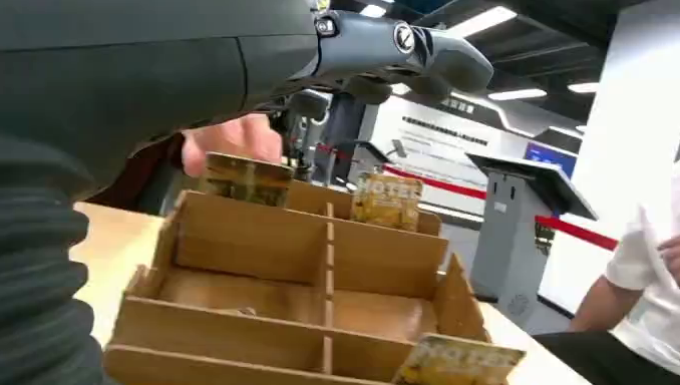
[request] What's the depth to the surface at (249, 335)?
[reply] 22.1 cm
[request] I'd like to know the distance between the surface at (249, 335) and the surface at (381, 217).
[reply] 14.4 cm
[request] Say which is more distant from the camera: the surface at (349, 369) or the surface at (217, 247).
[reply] the surface at (217, 247)
